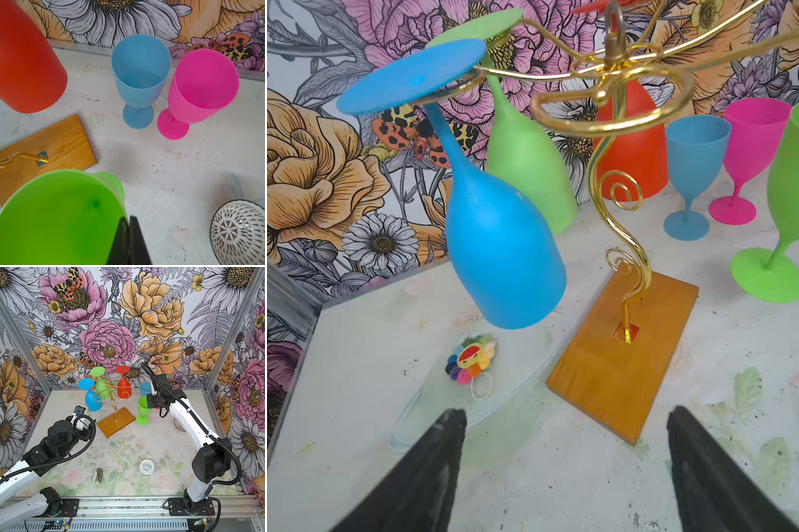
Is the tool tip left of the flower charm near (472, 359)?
No
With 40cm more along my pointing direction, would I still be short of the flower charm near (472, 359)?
No
